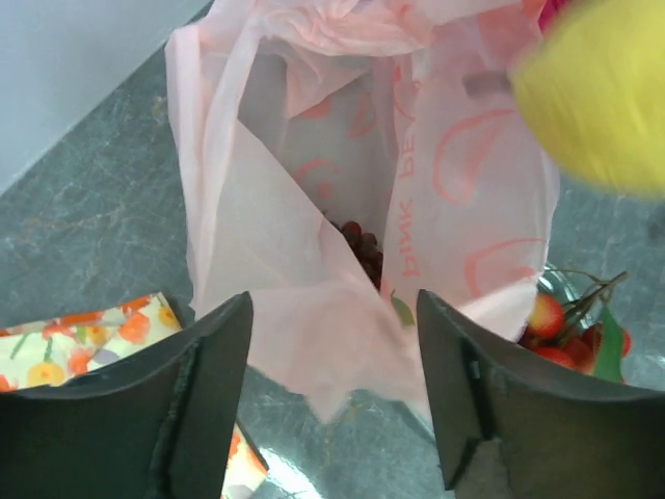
fingertips → the green leaf at (608, 361)	285 mm
required lateral move for the pale-pink plastic bag at (313, 106)	left
the dimpled yellow lemon at (589, 90) side relative to gripper (left/right)	right
